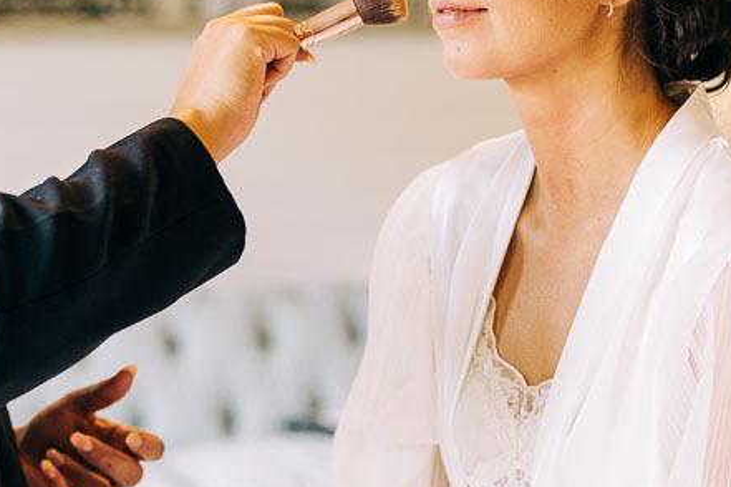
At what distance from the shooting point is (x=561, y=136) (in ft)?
5.07

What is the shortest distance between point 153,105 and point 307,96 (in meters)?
0.42

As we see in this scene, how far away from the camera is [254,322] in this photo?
3.98 m

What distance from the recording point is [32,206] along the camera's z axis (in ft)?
3.19

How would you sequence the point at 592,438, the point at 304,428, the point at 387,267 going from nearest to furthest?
1. the point at 592,438
2. the point at 387,267
3. the point at 304,428

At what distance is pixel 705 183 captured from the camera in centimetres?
139

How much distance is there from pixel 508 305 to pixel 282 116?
2.66 metres

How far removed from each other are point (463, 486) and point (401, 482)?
97 millimetres

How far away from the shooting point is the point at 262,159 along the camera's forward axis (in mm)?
4248

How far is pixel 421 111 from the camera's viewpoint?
4.36m

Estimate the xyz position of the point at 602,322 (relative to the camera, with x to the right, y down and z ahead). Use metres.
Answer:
(0.20, 0.07, 1.40)

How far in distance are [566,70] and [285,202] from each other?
9.18ft

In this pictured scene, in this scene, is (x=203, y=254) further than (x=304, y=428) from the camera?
No

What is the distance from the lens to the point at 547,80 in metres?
1.51

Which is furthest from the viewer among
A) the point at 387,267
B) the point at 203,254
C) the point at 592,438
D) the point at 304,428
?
the point at 304,428

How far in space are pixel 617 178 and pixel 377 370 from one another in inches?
12.5

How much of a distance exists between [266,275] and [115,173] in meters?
3.27

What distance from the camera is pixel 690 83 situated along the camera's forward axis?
1.55 metres

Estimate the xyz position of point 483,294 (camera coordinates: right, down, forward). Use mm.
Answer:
(115, 49, 1614)

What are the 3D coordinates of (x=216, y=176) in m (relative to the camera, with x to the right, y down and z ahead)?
(-0.10, -0.04, 1.06)

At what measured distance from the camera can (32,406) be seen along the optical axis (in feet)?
12.0

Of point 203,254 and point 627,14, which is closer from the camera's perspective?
point 203,254
